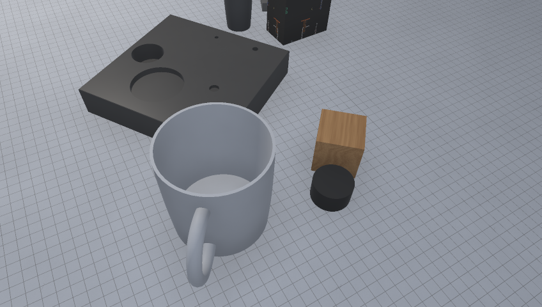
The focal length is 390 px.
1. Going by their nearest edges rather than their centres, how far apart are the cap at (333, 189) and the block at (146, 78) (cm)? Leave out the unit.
8.6
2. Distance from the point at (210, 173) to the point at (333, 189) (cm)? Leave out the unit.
11.1
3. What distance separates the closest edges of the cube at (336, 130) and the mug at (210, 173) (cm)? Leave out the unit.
5.2
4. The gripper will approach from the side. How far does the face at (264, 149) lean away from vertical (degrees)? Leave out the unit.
1
